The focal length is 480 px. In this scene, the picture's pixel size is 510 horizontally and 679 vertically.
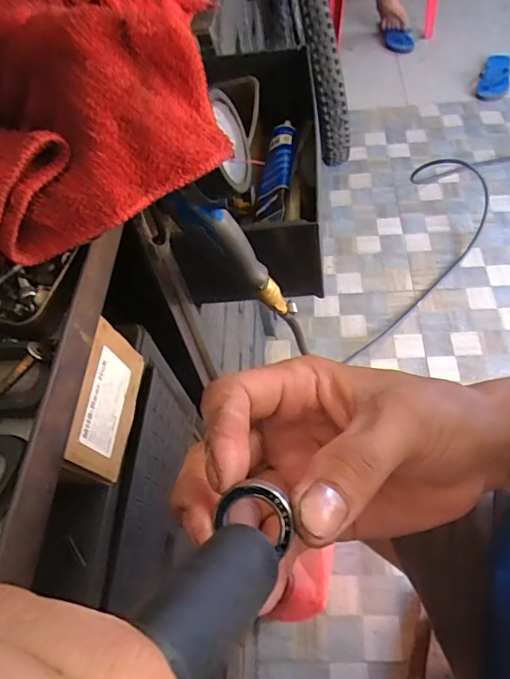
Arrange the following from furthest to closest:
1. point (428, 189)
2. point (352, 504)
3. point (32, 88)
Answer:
point (428, 189)
point (32, 88)
point (352, 504)

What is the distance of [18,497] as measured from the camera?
0.20 meters

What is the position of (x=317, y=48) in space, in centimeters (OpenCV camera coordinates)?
(13.7, -64.3, 102.5)

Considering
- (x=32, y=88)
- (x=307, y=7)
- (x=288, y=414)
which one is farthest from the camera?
(x=307, y=7)

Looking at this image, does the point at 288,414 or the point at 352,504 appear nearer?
the point at 352,504

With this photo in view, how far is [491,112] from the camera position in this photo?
63.44 inches

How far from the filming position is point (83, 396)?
28.6 centimetres

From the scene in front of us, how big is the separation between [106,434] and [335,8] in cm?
194.1

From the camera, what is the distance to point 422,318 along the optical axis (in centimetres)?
125.2

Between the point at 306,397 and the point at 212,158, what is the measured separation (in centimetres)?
13.0

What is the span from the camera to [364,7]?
5.547 feet

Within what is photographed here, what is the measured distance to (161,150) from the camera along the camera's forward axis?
231mm

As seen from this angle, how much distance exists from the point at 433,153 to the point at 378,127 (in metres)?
0.21

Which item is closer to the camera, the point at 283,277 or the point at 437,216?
the point at 283,277

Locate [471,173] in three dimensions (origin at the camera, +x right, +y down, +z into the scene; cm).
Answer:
(66.9, -51.3, 143.5)

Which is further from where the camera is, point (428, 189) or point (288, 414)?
point (428, 189)

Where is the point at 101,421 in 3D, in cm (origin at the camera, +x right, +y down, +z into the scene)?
(-9.2, 4.9, 30.1)

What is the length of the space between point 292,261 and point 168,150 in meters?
0.31

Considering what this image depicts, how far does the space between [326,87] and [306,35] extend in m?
0.12

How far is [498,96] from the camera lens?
163.4cm

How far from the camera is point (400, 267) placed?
1345mm

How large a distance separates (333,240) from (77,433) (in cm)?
122.1

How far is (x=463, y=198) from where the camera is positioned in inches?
56.15
